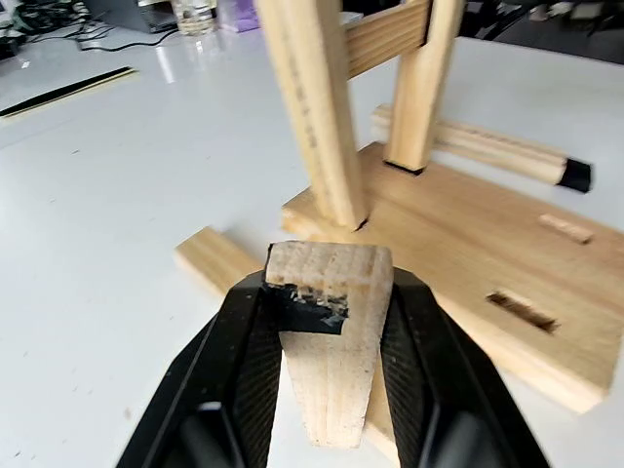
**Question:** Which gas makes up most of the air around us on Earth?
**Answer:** Nitrogen

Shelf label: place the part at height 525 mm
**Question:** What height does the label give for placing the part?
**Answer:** 525 mm

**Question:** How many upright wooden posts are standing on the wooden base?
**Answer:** Two

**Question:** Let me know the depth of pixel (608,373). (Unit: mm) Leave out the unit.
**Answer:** 150

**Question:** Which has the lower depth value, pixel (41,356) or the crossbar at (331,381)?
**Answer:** crossbar at (331,381)

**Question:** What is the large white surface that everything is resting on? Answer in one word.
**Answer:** Table

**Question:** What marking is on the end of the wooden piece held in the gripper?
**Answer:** It has a black patch with uneven edges on its light wood.

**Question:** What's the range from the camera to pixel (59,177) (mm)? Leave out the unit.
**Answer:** 319

